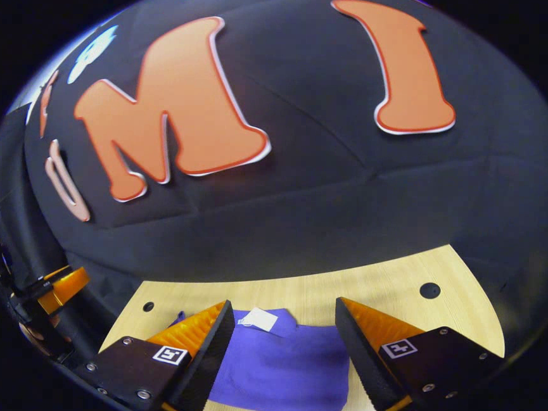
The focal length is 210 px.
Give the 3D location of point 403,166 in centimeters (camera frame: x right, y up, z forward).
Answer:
(21.5, 7.8, 28.7)

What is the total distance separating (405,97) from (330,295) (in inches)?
19.14

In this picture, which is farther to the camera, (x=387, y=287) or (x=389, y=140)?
(x=387, y=287)

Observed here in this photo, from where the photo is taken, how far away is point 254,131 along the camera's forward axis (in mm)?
265

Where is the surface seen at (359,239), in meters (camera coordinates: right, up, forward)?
(0.186, -0.081, 0.412)

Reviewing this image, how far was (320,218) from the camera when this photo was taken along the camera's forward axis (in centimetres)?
37.3

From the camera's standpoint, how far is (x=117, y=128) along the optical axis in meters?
0.26

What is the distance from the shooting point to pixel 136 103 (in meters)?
0.23

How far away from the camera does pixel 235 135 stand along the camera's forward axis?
26.9cm

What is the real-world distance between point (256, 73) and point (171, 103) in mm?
129

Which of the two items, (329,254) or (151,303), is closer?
(329,254)

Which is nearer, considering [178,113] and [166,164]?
[178,113]

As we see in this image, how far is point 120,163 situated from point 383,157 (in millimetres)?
463

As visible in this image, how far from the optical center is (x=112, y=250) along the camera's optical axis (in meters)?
0.50

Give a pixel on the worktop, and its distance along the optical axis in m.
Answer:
(313,290), 0.467 m

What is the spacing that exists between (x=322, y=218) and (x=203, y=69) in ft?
1.13

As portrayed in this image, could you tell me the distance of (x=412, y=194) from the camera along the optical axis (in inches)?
12.74

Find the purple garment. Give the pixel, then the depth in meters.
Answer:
[282, 366], 0.266 meters

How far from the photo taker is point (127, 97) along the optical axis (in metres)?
0.22
